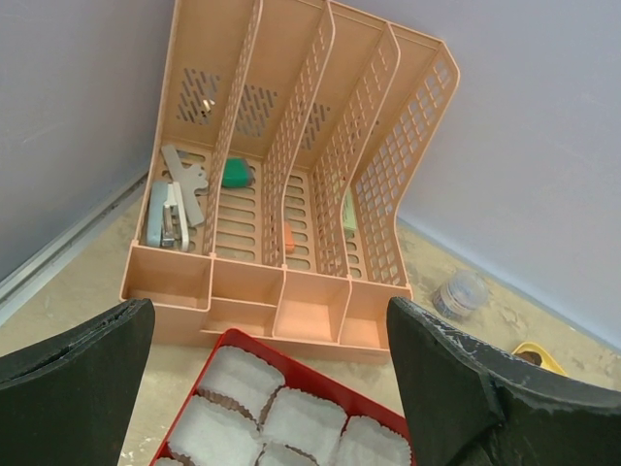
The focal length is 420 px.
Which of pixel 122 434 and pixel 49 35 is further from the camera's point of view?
pixel 49 35

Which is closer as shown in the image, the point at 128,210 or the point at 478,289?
the point at 128,210

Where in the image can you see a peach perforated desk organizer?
(300, 146)

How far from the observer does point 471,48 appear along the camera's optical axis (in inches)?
21.48

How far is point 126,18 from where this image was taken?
446mm

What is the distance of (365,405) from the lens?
448mm

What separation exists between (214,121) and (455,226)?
1.417 ft

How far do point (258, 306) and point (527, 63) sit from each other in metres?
0.448

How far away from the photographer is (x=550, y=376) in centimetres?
8.2

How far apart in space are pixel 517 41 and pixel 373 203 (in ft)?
0.900

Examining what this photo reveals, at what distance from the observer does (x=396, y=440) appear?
0.458 meters

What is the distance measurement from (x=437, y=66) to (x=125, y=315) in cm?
52.0

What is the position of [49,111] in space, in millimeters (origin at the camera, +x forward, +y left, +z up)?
(408, 265, 123)

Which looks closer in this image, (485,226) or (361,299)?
(361,299)

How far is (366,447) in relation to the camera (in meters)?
0.444

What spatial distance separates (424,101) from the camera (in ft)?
1.799

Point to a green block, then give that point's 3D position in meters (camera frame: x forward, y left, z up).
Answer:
[236, 174], at (0.611, 0.110, 0.086)

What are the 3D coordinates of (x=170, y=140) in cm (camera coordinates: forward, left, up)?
(61.4, 21.1, 13.8)

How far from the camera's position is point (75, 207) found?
1.699 ft
